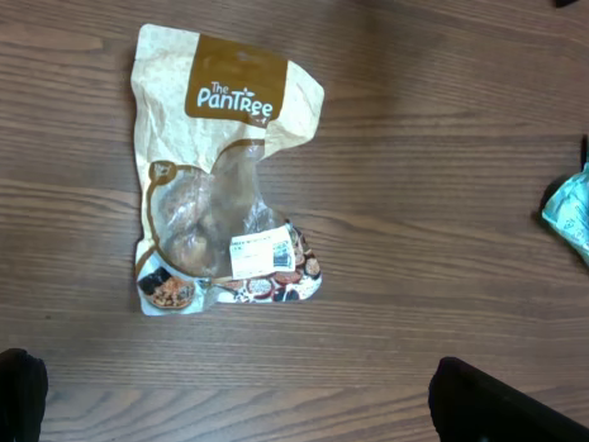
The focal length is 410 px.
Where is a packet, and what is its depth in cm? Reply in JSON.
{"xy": [227, 99], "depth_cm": 28.9}
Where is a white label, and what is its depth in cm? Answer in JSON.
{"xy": [261, 251], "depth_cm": 30.6}
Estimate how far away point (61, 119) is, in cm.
32.3
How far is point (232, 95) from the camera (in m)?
0.29
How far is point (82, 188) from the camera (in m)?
0.33
